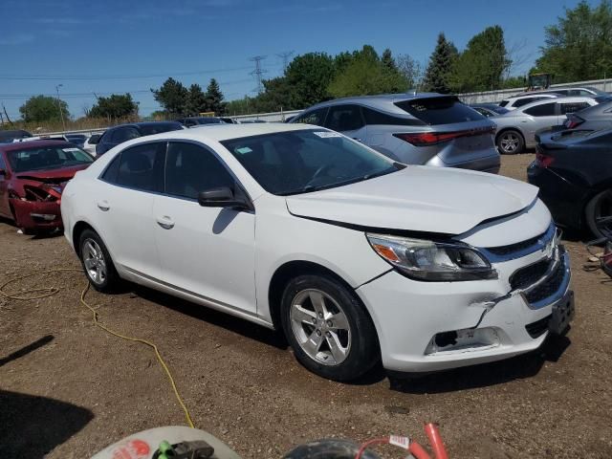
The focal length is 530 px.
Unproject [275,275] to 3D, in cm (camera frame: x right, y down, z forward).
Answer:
(-20, 30, 350)

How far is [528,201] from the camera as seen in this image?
136 inches

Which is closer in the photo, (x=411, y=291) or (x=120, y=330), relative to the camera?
(x=411, y=291)

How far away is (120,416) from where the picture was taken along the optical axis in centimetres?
329

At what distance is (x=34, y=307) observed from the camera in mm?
5414

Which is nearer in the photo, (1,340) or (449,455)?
(449,455)

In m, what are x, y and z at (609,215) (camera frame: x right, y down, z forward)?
(3.09, -0.14, 5.43)

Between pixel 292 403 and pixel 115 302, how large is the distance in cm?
274

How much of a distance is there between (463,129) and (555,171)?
165 centimetres

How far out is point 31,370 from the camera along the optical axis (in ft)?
13.3

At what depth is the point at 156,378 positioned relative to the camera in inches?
147

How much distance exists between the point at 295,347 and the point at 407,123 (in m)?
4.47

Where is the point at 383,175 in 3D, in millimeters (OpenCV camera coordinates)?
(597, -414, 4098)

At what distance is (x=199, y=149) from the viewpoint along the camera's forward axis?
13.9 ft

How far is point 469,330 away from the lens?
295 cm

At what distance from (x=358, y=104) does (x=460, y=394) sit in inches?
218

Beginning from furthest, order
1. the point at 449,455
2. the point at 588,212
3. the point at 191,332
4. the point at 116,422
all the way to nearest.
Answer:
the point at 588,212, the point at 191,332, the point at 116,422, the point at 449,455

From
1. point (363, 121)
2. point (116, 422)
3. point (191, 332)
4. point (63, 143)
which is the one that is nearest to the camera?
point (116, 422)

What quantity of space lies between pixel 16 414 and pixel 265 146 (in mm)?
2510

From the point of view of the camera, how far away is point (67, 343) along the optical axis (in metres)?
4.46

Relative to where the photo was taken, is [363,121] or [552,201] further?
[363,121]

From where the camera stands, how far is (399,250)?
2979 mm

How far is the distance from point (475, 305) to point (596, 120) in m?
7.73
